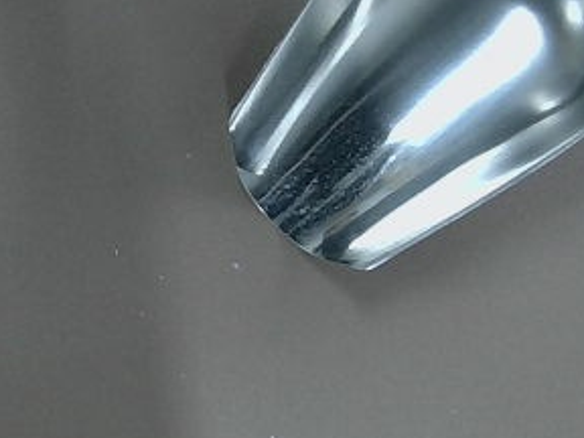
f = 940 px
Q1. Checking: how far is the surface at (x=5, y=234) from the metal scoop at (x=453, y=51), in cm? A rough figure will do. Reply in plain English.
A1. My estimate is 17 cm.

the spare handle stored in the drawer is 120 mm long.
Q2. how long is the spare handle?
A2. the spare handle is 120 mm long.

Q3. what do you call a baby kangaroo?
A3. a baby kangaroo is called a joey.

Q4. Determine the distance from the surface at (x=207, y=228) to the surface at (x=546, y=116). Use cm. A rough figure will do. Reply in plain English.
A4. Looks like 12 cm.

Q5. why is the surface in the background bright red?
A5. it isn't bright red, it's a dull grey-brown.

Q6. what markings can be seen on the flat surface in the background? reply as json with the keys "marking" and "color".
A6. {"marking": "tiny scattered specks", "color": "white"}

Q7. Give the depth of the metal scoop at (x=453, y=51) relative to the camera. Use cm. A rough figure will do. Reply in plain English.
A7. Estimated at 31 cm.

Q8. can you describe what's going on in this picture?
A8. a shiny metal scoop reaches in from the upper right over a plain grey-brown surface. the surface is mostly empty, with a few tiny pale specks on it. bright reflections run along the curved metal.

